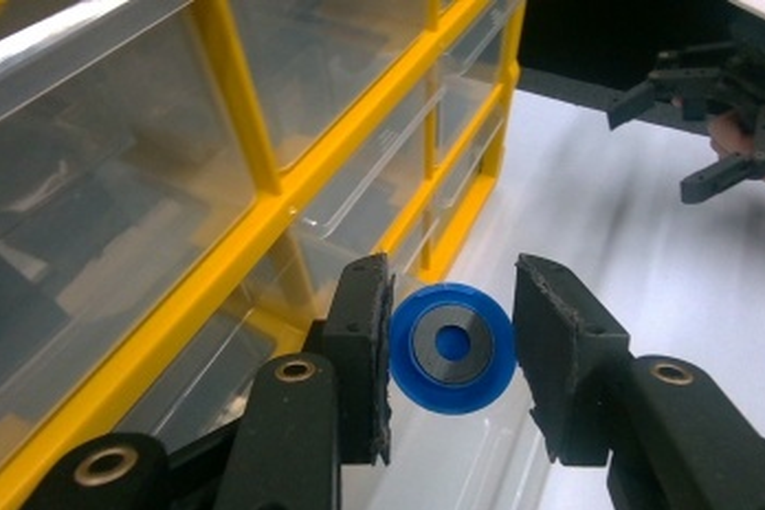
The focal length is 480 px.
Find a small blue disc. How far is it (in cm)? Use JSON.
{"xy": [469, 385], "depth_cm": 8.5}
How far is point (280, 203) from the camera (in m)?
0.16
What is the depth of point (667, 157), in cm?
48.6
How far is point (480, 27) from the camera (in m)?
0.26
